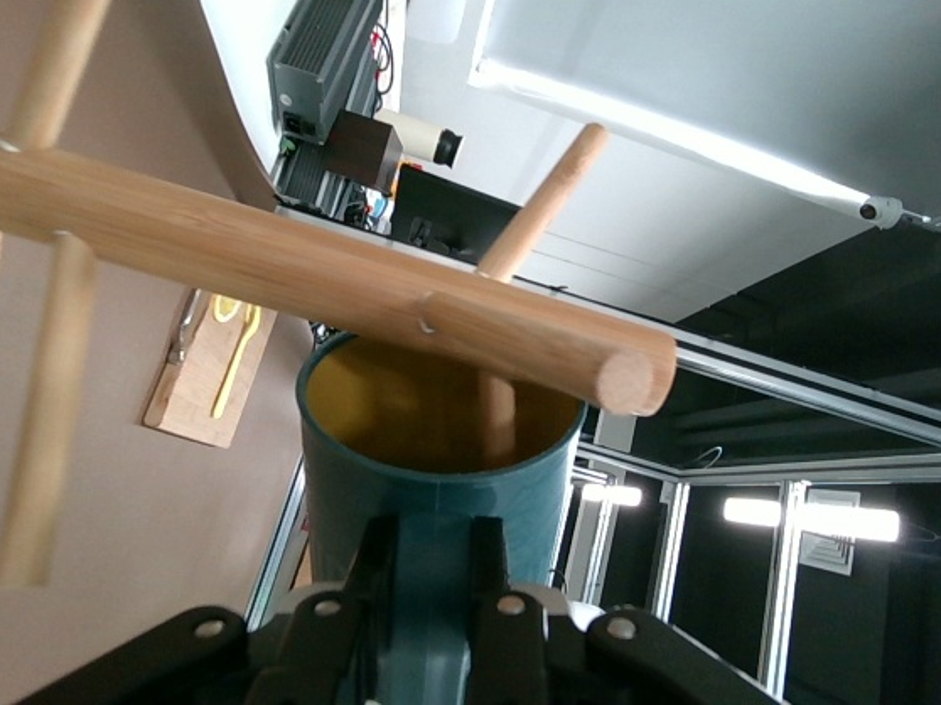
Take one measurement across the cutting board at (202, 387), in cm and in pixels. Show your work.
Actual span ≈ 13.3 cm
Opposite edges: (184, 438), (226, 322)
Span in the image = sqrt((226 - 184)^2 + (438 - 322)^2) = 123 px
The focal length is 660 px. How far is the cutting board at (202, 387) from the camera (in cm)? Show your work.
Depth = focal length * actual span / span in the image = 660 * 13.3 / 123 = 71.4 cm
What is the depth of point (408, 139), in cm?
116.7
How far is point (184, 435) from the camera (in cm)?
70.0
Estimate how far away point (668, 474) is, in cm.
196.5
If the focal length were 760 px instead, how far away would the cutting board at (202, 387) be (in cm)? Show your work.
Depth = focal length * actual span / span in the image = 760 * 13.3 / 123 = 82.2 cm
